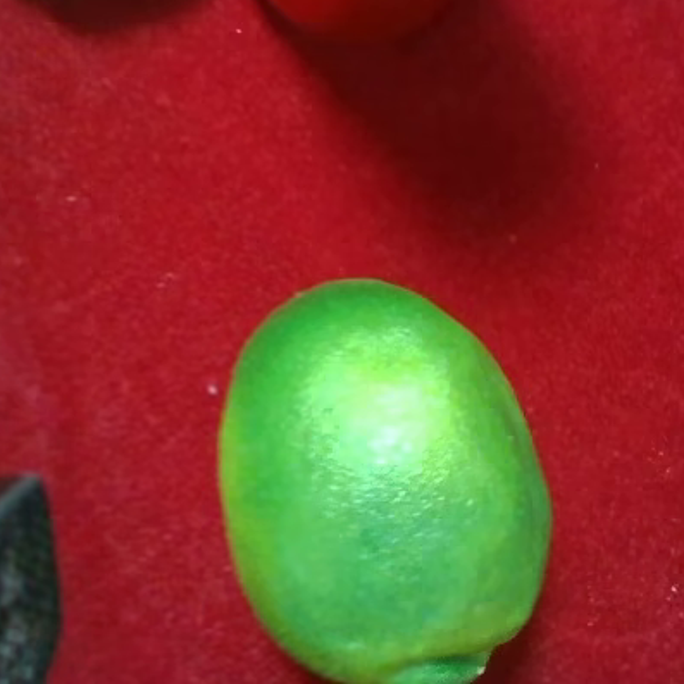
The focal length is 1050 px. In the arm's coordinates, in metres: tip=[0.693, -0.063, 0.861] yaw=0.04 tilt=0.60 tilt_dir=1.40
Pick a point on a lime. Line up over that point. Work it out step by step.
Lime: pixel (383, 479)
Where the gripper would land: (375, 514)
Offset right in the image: about 0.001 m
Offset up in the image: about 0.006 m
Image right, in the arm's axes = (cos(yaw), sin(yaw)) = (cos(0.04), sin(0.04)) = (0.999, 0.040)
Image up, in the arm's axes = (-sin(yaw), cos(yaw)) = (-0.040, 0.999)
Move = offset right * image right + offset up * image up = 0.001 * (0.999, 0.040) + 0.006 * (-0.040, 0.999) = (0.001, 0.006) m
Goal = tip + move = (0.693, -0.063) + (0.001, 0.006) = (0.694, -0.057) m
Distance to move = sqrt(0.001^2 + 0.006^2) = 0.006 m
Lined up before the move (within 0.02 m)? 0.006 < 0.02, so yes
